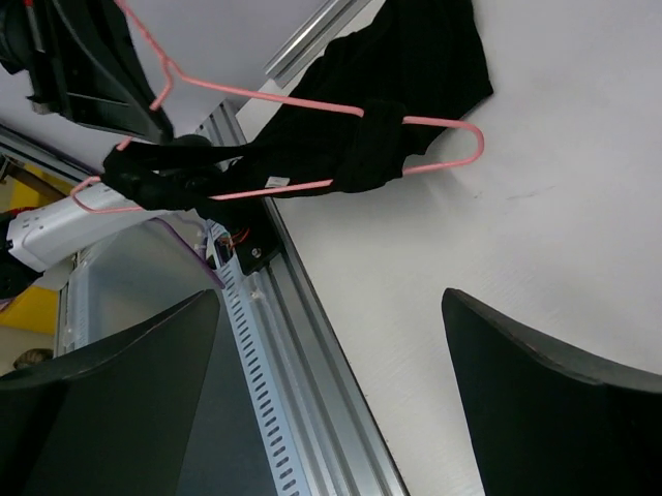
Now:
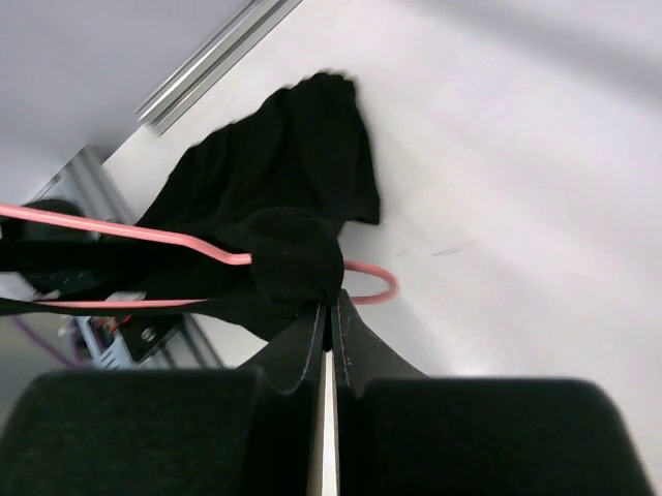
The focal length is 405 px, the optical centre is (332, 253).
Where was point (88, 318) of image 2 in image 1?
[216, 238]
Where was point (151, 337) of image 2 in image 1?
[258, 255]
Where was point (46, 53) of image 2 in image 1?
[199, 17]
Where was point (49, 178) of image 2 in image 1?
[196, 126]
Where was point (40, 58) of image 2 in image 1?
[195, 22]
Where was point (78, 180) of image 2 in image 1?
[216, 126]
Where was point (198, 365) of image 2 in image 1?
[291, 281]
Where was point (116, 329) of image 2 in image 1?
[233, 247]
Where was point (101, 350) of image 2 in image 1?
[222, 264]
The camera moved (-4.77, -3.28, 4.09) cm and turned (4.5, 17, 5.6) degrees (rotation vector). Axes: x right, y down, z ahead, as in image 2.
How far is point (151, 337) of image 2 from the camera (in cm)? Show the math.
Match in image 1: (258, 255)
Lens distortion: small
Corrected for the turn = (258, 255) rotated by (-4.5, -17, -5.6) degrees = (124, 303)
Disparity in y = 303 − 337 = -34 px
Pixels from centre = 303 − 253 = 50 px
Depth = (focal length × move down − pixels from centre × move ahead) ÷ disparity = (405 × (-3.28) − 50 × 4.09) ÷ (-34) = (-1328.4 − 204.5) ÷ (-34) = -1532.9 ÷ (-34) = 45.1 cm
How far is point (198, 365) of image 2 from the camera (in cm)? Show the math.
Match in image 1: (291, 281)
Lens distortion: small
Corrected for the turn = (291, 281) rotated by (-4.5, -17, -5.6) degrees = (166, 327)
Disparity in y = 327 − 365 = -38 px
Pixels from centre = 327 − 253 = 74 px
Depth = (focal length × move down − pixels from centre × move ahead) ÷ disparity = (405 × (-3.28) − 74 × 4.09) ÷ (-38) = (-1328.4 − 302.66) ÷ (-38) = -1631.06 ÷ (-38) = 42.9 cm
